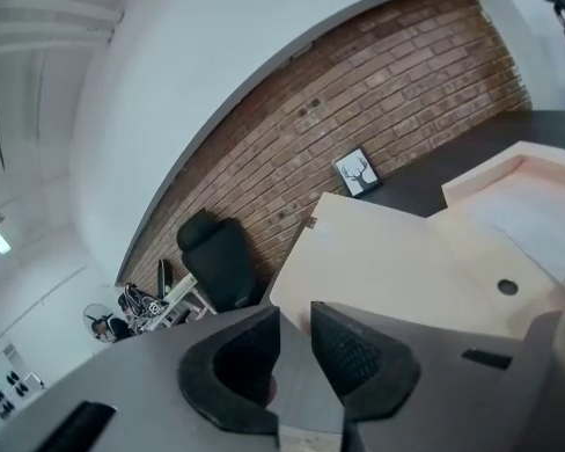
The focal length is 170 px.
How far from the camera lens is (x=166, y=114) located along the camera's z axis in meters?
0.74

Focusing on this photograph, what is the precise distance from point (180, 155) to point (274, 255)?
79.0cm

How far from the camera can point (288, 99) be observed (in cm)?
66.8

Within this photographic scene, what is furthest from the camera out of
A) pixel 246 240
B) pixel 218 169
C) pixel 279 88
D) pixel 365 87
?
pixel 246 240

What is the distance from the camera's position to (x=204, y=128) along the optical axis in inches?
28.95

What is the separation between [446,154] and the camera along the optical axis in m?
0.46

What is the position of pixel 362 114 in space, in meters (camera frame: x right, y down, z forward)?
(0.330, -0.467, 0.603)

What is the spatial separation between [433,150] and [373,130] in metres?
0.28

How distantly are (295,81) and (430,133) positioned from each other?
0.62 meters

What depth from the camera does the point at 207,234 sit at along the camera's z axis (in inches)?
41.32

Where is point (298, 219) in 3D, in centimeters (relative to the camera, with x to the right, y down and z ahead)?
(8.3, -3.4, 91.8)

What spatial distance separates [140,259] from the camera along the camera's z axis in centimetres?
182.5

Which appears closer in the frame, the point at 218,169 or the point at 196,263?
the point at 218,169

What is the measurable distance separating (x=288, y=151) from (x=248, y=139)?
21.9 centimetres

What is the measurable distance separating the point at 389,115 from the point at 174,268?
79.69 inches

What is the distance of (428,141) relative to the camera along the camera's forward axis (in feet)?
1.81

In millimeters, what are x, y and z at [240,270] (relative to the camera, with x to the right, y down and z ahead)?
(-253, 266, 1015)

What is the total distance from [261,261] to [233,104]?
2.983 feet

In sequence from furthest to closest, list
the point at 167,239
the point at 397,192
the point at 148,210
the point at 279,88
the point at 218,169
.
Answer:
the point at 167,239 > the point at 148,210 > the point at 218,169 > the point at 279,88 > the point at 397,192

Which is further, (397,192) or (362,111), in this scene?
(362,111)

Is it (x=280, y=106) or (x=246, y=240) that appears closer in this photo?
(x=280, y=106)

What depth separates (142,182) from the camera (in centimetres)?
101.2

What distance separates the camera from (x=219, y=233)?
3.433 ft
